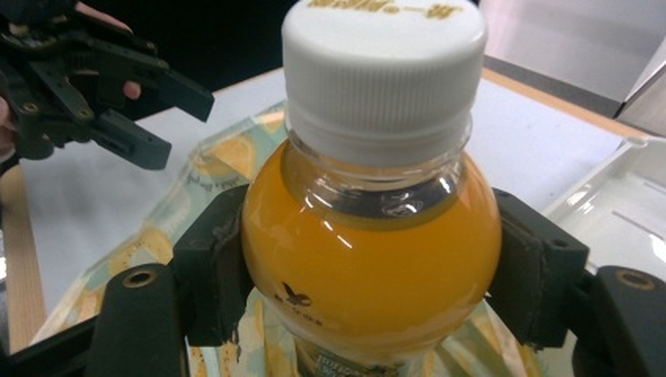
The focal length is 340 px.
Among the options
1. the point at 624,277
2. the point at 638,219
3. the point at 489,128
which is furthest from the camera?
the point at 489,128

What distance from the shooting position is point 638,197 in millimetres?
286

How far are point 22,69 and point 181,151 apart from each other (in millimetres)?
165

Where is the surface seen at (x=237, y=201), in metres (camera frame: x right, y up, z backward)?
(-0.025, -0.004, -0.089)

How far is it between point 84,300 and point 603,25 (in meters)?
1.781

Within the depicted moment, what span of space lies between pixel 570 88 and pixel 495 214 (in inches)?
71.21

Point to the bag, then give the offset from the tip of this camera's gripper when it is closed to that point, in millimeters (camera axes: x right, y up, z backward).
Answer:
(157, 242), offset (-131, -32, -126)

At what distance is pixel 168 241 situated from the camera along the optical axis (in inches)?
9.35

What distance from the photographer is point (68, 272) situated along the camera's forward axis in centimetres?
26.1

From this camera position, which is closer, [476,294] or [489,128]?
[476,294]

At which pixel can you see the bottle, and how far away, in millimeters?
(369, 236), 64 millimeters

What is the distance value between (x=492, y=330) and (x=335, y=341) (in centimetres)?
11.8

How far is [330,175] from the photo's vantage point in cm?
6.8

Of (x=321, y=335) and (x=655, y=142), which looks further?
(x=655, y=142)

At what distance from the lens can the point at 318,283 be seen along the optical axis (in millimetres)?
64

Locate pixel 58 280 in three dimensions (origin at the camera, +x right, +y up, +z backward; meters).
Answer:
(-0.207, -0.070, -0.256)

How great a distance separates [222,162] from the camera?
0.756 feet

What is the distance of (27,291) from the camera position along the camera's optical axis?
257 mm

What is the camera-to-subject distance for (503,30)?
160.2cm
